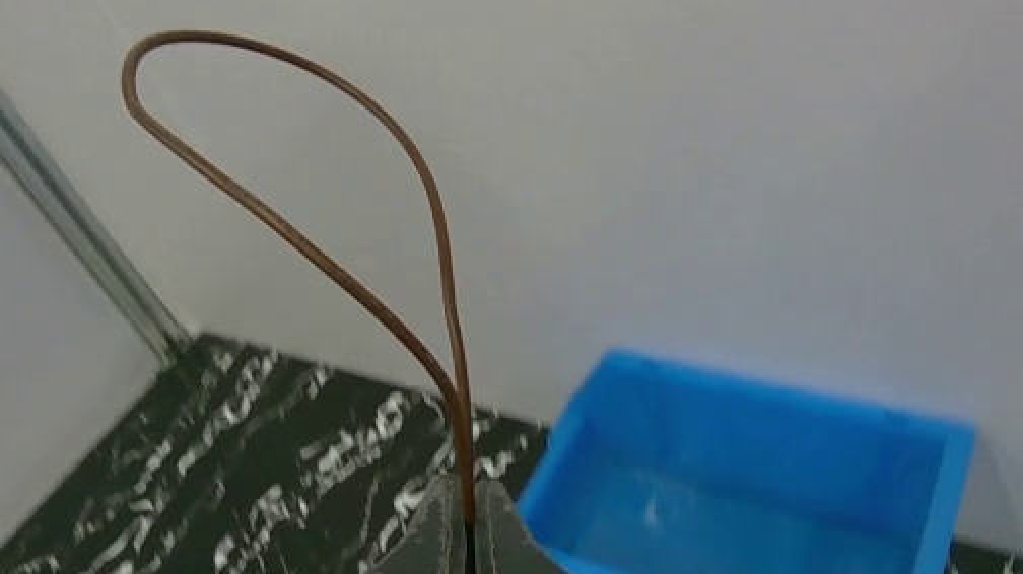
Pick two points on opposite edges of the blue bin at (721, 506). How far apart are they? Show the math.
Actual span ≈ 23.8 cm
Opposite edges: (537, 470), (946, 557)
Span in the image = sqrt((946 - 537)^2 + (557 - 470)^2) = 418 px
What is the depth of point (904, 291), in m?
0.36
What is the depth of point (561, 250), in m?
0.46
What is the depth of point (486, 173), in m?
0.44
